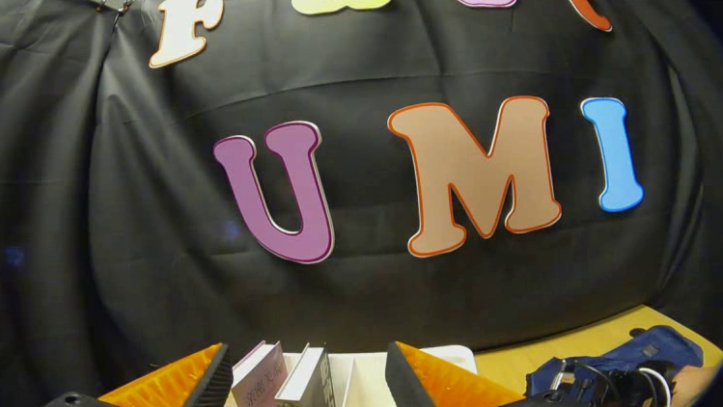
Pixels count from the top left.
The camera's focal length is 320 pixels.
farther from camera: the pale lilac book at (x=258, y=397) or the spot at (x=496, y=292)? the spot at (x=496, y=292)
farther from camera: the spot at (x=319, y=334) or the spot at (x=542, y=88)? the spot at (x=319, y=334)
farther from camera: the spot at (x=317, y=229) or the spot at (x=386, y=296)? the spot at (x=386, y=296)
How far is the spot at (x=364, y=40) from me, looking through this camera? 0.592 m
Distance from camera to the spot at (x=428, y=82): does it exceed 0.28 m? yes
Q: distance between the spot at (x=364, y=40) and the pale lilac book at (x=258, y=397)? 0.766 m
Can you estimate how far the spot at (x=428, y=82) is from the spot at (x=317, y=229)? 0.399 m
